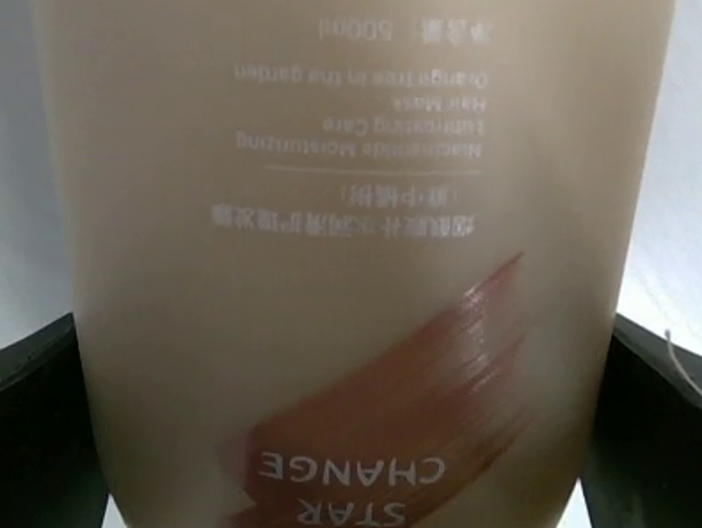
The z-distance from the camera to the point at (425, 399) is 0.09 metres.
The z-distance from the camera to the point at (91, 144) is 0.08 metres.
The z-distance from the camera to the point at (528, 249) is 0.08 metres.
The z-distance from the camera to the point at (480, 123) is 0.08 metres.
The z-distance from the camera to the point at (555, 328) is 0.09 metres.
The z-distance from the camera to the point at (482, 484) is 0.09 metres.
